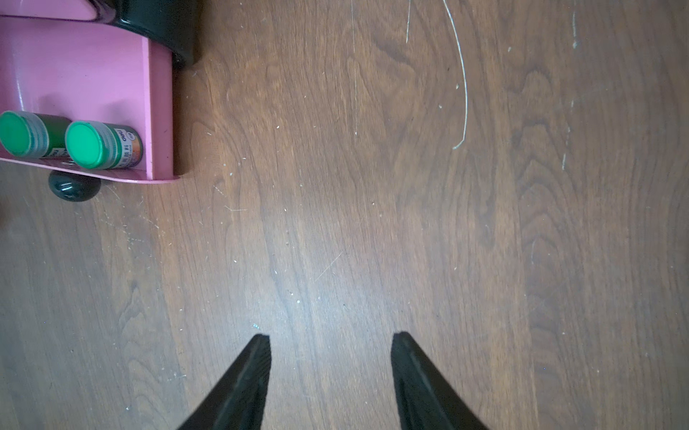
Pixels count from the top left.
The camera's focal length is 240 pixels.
Looking through the camera, the scratched brown wood-grain worktop located at (372, 205) is about nineteen centimetres away.
Looking through the camera, the spot at (618, 224) is about sixteen centimetres away.
Looking through the camera, the open bottom pink drawer located at (85, 70) is about twenty-one centimetres away.
